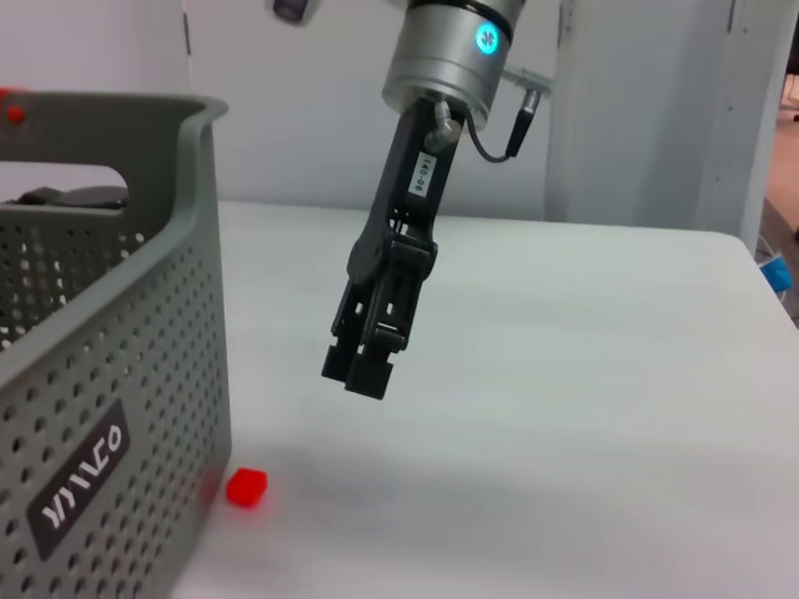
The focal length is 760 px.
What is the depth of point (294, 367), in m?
0.521
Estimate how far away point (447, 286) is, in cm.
65.3
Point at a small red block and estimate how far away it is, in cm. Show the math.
Pixel: (245, 489)
Edges: (228, 484), (263, 491)
Apparent size = sqrt((263 - 228)^2 + (491 - 484)^2) = 36 px
True size ≈ 1.8 cm
Distance = focal length * true size / apparent size = 760 * 1.8 / 36 = 38.0 cm
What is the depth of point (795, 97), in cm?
491.3
